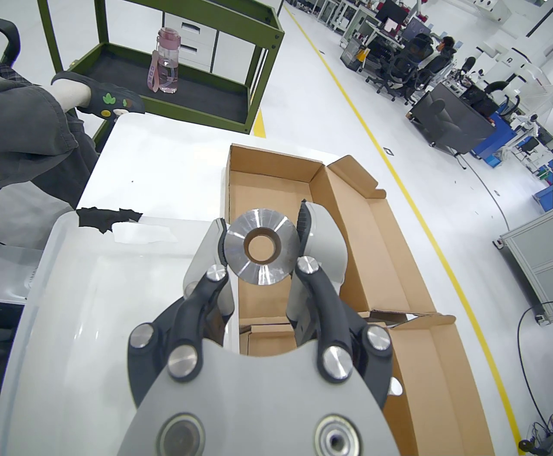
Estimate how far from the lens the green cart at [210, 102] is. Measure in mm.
887 millimetres.
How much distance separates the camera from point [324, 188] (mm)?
Estimated at 457 millimetres.
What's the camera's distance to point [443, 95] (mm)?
Looks like 2766 millimetres.
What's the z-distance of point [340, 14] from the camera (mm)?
Looks like 4332 millimetres.
